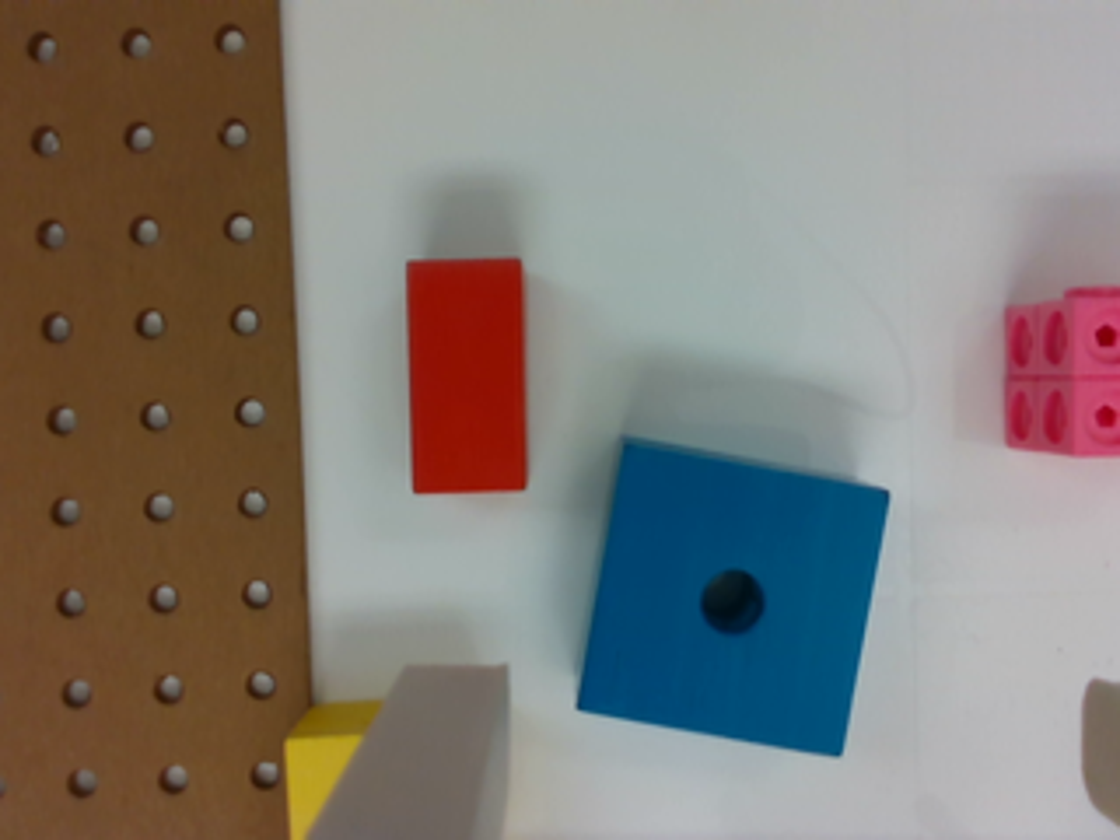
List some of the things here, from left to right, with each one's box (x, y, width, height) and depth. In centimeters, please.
- brown pegboard: [0, 0, 308, 840], 29.5 cm
- yellow block: [284, 700, 98, 140], 27.1 cm
- red rectangular block: [410, 259, 118, 235], 26.6 cm
- blue block with hole: [578, 441, 311, 315], 28.5 cm
- pink linking cube: [1004, 287, 116, 171], 26.6 cm
- red rectangular block: [1004, 304, 39, 74], 29.0 cm
- red rectangular block: [1004, 378, 39, 74], 29.0 cm
- red rectangular block: [1036, 287, 84, 91], 25.7 cm
- red rectangular block: [1036, 378, 84, 80], 25.8 cm

